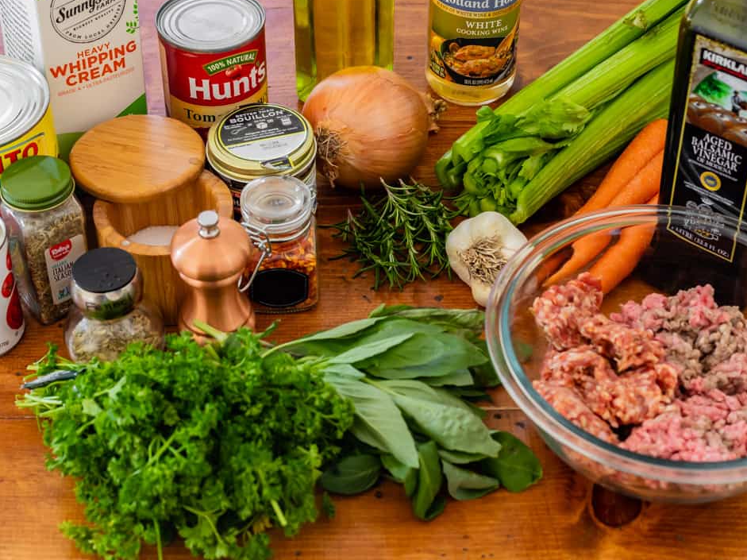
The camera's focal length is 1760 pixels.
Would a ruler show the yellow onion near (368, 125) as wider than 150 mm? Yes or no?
no
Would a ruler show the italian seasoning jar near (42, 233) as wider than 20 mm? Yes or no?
yes
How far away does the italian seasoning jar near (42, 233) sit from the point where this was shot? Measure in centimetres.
97.9
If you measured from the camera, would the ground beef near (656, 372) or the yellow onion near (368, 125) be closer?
ground beef
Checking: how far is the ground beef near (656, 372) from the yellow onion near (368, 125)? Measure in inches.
10.1
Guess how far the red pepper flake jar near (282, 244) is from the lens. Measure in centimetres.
99.8
